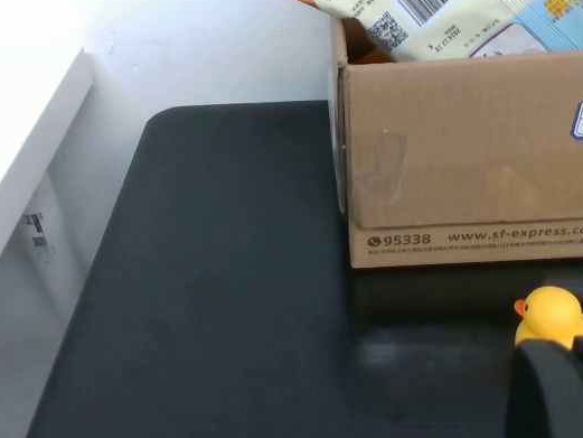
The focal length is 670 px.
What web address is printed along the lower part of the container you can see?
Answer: The printed web address begins with www.sf-express.
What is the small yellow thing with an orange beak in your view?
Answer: It is a toy duck.
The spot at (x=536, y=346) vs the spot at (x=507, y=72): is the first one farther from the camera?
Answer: nope
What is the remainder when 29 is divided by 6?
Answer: The remainder is 5
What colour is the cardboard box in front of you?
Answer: Brown
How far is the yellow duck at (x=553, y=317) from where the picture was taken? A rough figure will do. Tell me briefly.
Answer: 35cm or so.
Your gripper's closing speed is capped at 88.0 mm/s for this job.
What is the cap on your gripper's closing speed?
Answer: Your gripper's closing speed is capped at 88.0 mm/s.
